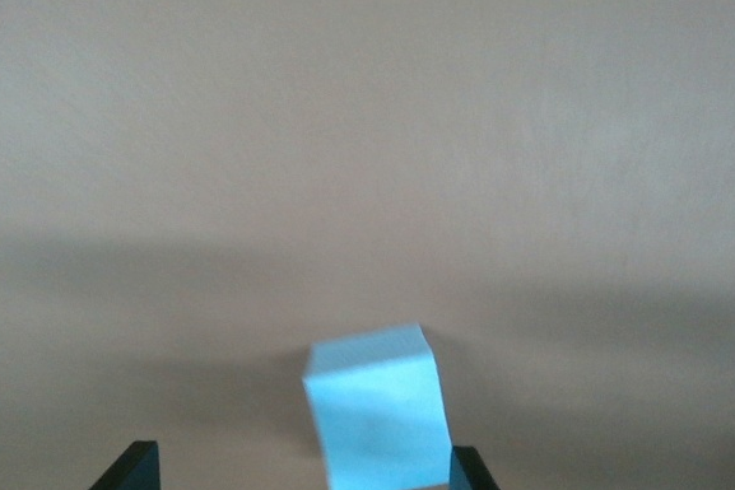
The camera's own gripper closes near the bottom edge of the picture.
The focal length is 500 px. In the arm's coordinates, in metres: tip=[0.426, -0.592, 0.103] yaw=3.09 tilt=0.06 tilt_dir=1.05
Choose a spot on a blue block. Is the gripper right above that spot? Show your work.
Blue block: at (371, 383)
Where the gripper would land: (313, 428)
Error right in the image ≈ 0.023 m
Error up in the image ≈ 0.019 m
Image right, in the arm's axes = (cos(yaw), sin(yaw)) = (cos(3.09), sin(3.09)) = (-0.999, 0.052)
Image up, in the arm's axes = (-sin(yaw), cos(yaw)) = (-0.052, -0.999)
Move = error right * image right + error up * image up = 0.023 * (-0.999, 0.052) + 0.019 * (-0.052, -0.999) = (-0.024, -0.018) m
Goal = tip + move = (0.426, -0.592) + (-0.024, -0.018) = (0.402, -0.610) m
Length of the move = sqrt((-0.024)^2 + (-0.018)^2) = 0.030 m
Lined up (within 0.02 m)? 0.030 >= 0.02, so no
